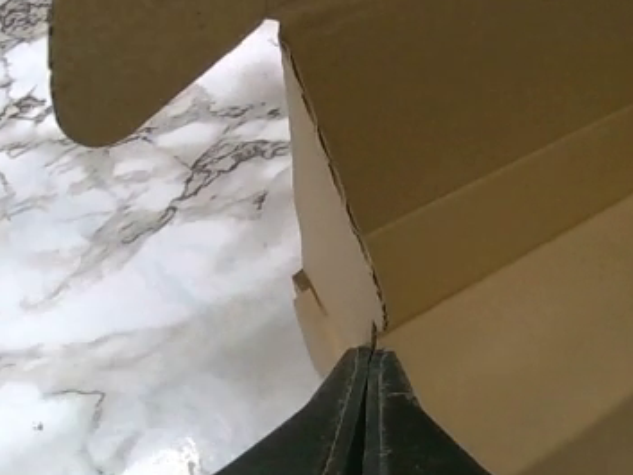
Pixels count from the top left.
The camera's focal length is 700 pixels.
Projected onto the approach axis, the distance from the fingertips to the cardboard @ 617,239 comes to ten centimetres.
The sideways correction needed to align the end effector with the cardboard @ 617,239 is nine centimetres right.
